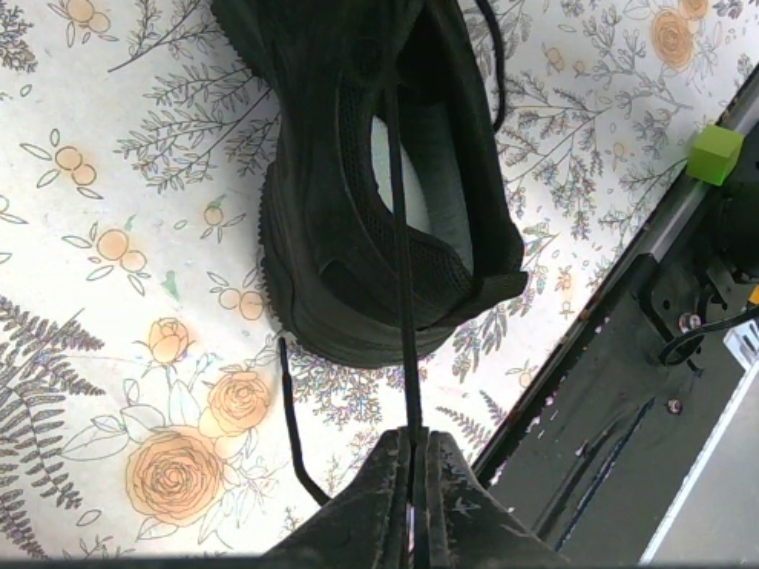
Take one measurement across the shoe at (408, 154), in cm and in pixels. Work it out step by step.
Actual size: about 9.4 cm
Edges: (265, 183), (492, 138)
Apparent size = sqrt((492 - 265)^2 + (183 - 138)^2) = 231 px
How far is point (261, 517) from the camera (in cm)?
29.6
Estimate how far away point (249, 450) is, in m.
0.294
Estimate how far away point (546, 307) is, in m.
0.378
